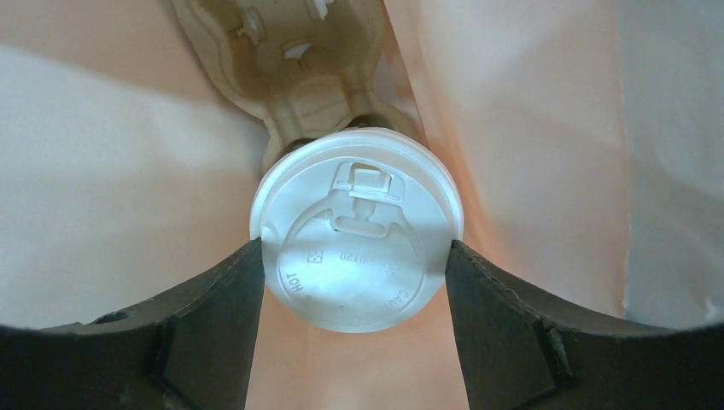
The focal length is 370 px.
What distance separates the surface at column 329, row 148 from the camera? Answer: 13.3 cm
Does the surface at column 551, row 366 lie farther from the camera than the surface at column 327, row 279? Answer: no
Figure out the depth difference between the surface at column 428, row 277 and the closer surface at column 577, row 370 Answer: 8.7 cm
depth of the surface at column 303, row 287 relative to the surface at column 90, row 386, how much more Answer: 9.4 cm
Using depth, how far is the surface at column 327, row 279 from the surface at column 551, row 366? Answer: 9.6 cm
